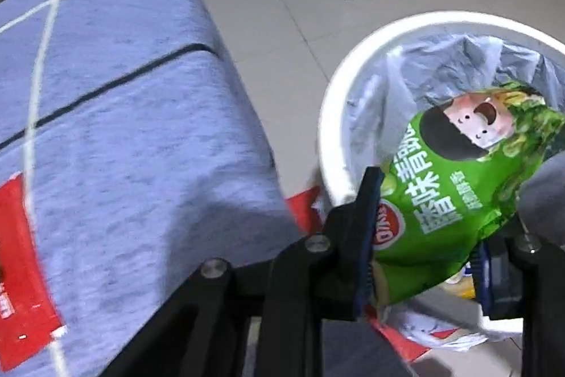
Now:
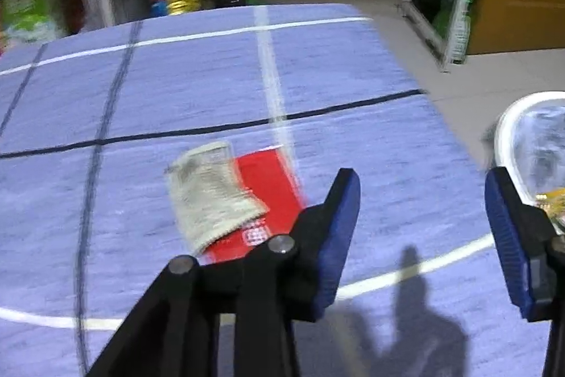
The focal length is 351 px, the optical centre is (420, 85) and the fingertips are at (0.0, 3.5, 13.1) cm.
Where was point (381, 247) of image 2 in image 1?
[111, 330]
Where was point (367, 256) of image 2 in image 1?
[95, 344]
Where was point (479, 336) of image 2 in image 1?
out of view
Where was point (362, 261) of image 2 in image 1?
[90, 350]
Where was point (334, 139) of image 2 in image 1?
[75, 149]
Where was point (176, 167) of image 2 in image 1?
out of view
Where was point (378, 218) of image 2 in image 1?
[103, 282]
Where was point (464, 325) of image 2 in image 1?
out of view
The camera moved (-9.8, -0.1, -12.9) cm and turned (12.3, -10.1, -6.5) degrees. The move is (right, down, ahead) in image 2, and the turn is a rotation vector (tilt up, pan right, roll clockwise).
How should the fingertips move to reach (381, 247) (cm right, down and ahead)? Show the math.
Same point in image 1: (111, 330)
Lens distortion: too large to triangulate
Depth ≈ 19.9 cm
Right of the camera ≈ -2.4 cm
Down from the camera ≈ 10.0 cm
From the fingertips = (right, down, depth) - fingertips = (-2.4, 10.0, 19.9) - (0.0, 3.5, 13.1) = (-2.4, 6.5, 6.8) cm
Between the fingers? no
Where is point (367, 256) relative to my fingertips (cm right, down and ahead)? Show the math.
Same point in image 1: (95, 344)
Lens distortion: too large to triangulate
Depth ≈ 19.2 cm
Right of the camera ≈ -3.2 cm
Down from the camera ≈ 10.3 cm
From the fingertips = (right, down, depth) - fingertips = (-3.2, 10.3, 19.2) - (0.0, 3.5, 13.1) = (-3.2, 6.8, 6.1) cm
Between the fingers? no
